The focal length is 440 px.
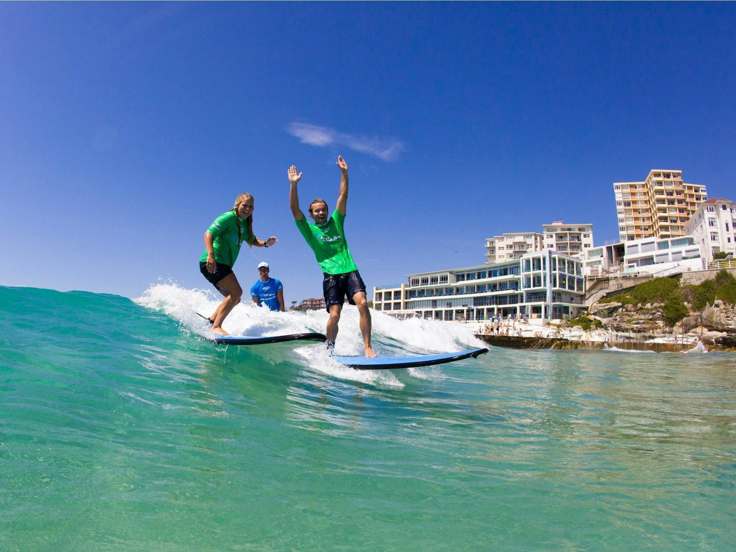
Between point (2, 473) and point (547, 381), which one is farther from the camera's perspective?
point (547, 381)

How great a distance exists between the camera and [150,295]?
1177 cm

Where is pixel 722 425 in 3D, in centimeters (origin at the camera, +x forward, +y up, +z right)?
(462, -159, 376)

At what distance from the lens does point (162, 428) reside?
3.19 m

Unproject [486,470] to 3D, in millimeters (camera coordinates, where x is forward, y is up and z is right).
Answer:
(2855, -1276, 774)

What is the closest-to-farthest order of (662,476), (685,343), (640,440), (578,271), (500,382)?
1. (662,476)
2. (640,440)
3. (500,382)
4. (685,343)
5. (578,271)

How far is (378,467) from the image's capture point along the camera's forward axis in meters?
2.82

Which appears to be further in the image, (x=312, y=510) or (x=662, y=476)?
(x=662, y=476)

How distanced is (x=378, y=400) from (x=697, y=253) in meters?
83.4

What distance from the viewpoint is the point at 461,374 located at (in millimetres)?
9219

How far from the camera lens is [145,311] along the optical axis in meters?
10.4

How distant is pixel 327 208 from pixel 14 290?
8.01m

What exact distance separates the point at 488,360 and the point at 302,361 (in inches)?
353

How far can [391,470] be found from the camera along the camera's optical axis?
2.77 meters

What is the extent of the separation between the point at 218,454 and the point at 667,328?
60.0m

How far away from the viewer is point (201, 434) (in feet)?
10.3

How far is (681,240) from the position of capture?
2857 inches

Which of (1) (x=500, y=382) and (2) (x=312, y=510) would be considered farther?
(1) (x=500, y=382)

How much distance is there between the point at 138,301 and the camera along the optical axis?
12.0 meters

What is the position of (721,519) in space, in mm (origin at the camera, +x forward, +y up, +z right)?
(2234, -1251, 1815)

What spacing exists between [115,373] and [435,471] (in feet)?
12.3

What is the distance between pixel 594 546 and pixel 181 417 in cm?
293

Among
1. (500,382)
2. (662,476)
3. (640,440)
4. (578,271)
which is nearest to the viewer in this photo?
(662,476)
